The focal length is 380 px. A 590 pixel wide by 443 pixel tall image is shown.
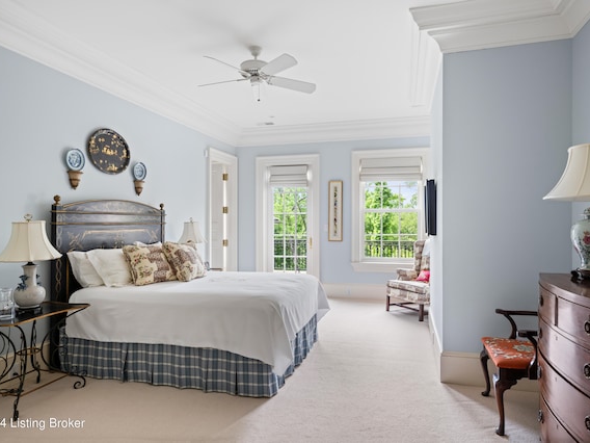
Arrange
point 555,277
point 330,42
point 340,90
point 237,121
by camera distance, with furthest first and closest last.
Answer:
point 237,121 > point 340,90 > point 330,42 > point 555,277

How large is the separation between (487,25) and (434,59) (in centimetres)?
58

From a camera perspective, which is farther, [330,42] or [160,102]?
[160,102]

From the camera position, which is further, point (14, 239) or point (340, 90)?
point (340, 90)

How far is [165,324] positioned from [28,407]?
101 cm

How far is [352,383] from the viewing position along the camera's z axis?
9.77 ft

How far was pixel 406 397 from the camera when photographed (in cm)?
272

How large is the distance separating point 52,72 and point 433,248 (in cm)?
396

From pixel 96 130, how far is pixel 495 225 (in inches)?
148

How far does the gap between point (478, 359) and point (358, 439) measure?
1.24 meters

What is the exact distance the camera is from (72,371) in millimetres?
3182

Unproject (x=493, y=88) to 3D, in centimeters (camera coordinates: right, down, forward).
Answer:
(151, -100, 283)

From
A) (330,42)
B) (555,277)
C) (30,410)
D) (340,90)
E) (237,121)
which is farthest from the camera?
(237,121)

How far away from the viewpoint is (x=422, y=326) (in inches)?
180

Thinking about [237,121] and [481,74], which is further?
[237,121]

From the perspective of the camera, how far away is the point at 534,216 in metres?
2.76

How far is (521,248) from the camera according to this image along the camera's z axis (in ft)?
9.14

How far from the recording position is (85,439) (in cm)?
225

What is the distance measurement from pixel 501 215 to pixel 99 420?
124 inches

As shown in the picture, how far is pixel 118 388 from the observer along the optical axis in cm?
294

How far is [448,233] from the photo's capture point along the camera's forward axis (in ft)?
9.69

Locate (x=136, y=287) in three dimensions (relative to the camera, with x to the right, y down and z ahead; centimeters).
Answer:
(-138, 57, 331)

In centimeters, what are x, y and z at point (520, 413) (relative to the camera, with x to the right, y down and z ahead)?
(149, 126, 246)
